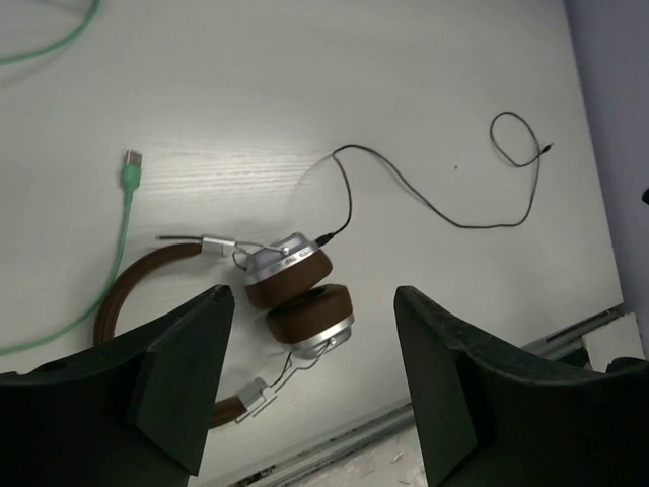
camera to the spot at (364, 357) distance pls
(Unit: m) 0.423
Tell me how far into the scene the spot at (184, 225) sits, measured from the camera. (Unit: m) 0.342
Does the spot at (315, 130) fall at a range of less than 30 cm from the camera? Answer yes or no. No
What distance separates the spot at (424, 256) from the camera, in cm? 48.5
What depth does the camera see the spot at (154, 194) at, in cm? 33.2
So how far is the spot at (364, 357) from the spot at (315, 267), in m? 0.149
